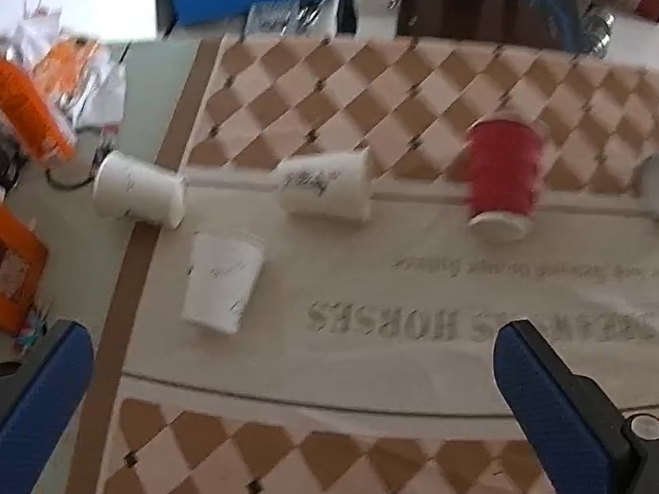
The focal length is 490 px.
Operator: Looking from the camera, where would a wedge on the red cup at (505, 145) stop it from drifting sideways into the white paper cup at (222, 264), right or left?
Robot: left
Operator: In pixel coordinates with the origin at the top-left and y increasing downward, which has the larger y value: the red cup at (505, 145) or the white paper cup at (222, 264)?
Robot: the white paper cup
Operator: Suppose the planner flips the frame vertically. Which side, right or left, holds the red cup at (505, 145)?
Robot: right
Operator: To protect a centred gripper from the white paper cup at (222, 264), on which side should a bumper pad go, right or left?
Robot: left
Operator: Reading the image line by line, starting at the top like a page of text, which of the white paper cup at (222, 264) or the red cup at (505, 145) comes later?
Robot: the white paper cup
